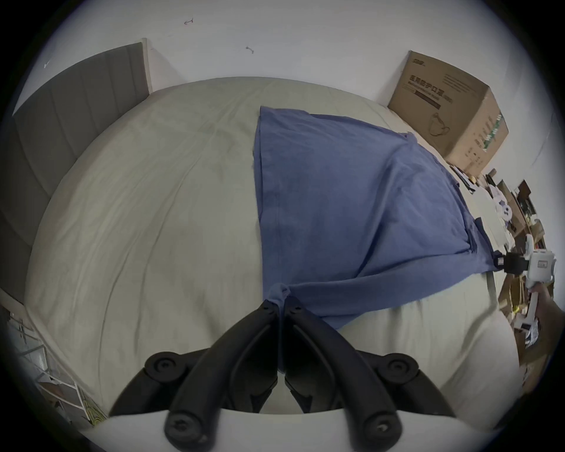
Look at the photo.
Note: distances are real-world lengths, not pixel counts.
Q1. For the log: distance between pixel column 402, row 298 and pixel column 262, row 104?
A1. About 50.1 cm.

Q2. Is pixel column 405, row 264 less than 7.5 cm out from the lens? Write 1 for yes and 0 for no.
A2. 0

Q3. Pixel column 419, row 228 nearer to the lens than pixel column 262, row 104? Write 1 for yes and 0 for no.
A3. 1

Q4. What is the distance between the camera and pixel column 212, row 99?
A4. About 37.7 cm.

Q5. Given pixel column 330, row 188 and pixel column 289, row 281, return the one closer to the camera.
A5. Pixel column 289, row 281.

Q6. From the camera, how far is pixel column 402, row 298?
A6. About 14.1 cm.

